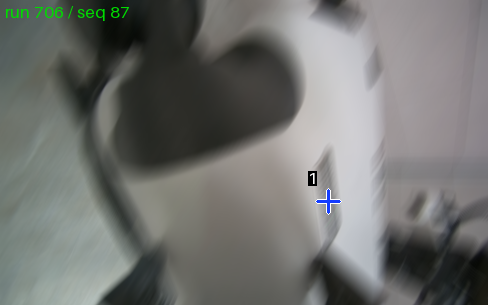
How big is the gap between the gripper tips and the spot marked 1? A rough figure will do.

The spot marked 1 is 3 in away.

